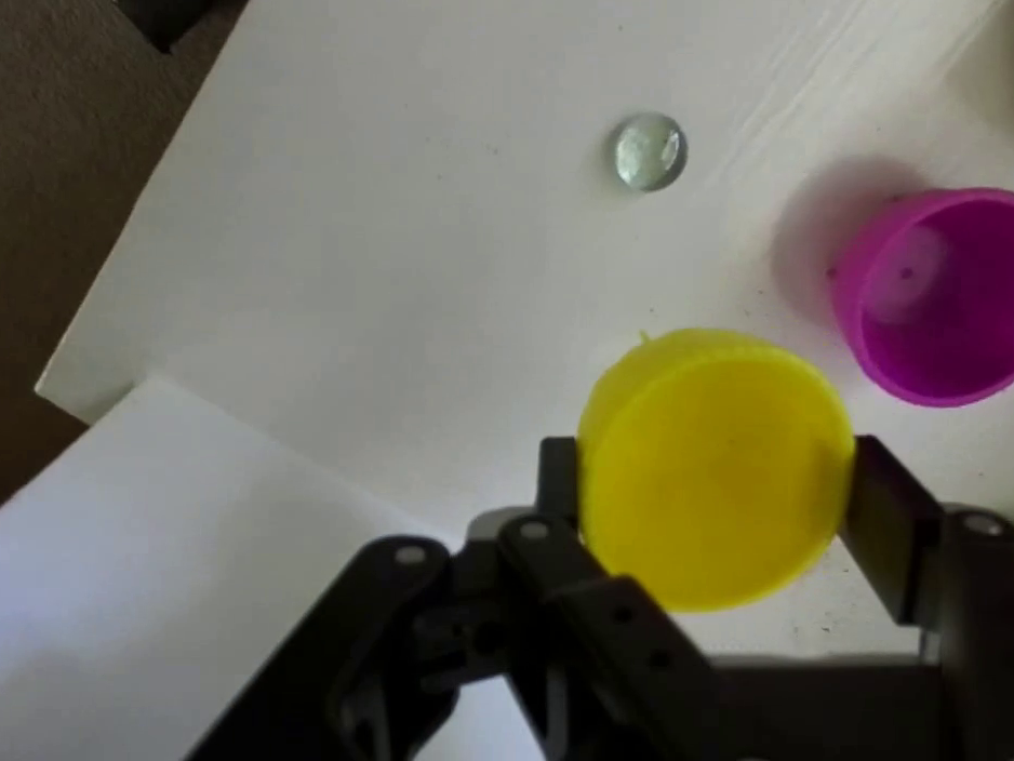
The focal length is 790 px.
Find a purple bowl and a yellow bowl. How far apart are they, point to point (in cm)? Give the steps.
Purple bowl: at (985, 285), depth ≈ 23.4 cm
Yellow bowl: at (718, 491), depth ≈ 16.3 cm
Gap in the image plane ≈ 10.5 cm
Depth gap = 23.4 - 16.3 = 7.1 cm
Distance = √(gap in the image plane² + depth gap²) = √(10.5² + 7.1²) = 12.7 cm
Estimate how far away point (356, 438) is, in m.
0.253
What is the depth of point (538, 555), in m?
0.117
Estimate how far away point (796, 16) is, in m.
0.214
